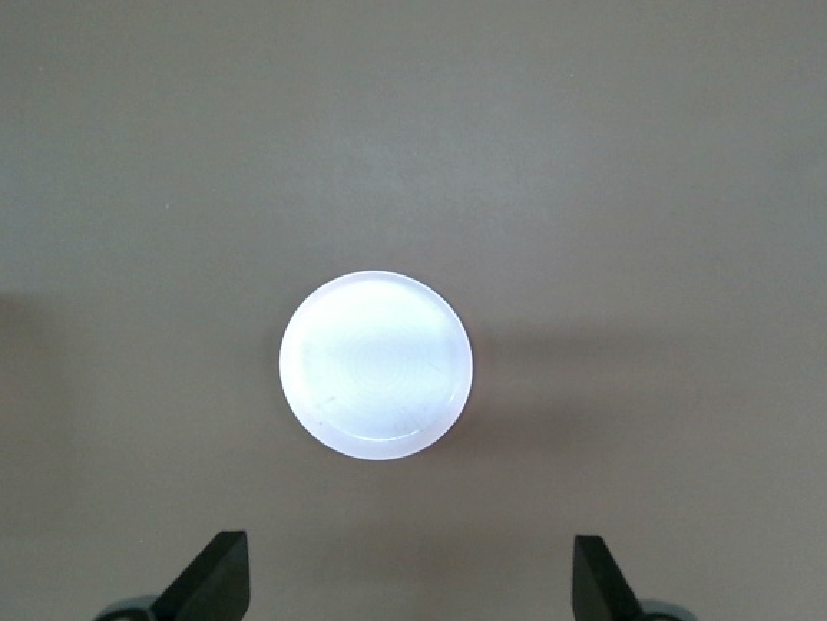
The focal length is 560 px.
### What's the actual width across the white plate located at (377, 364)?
Measured across, the white plate located at (377, 364) comes to 183 mm.

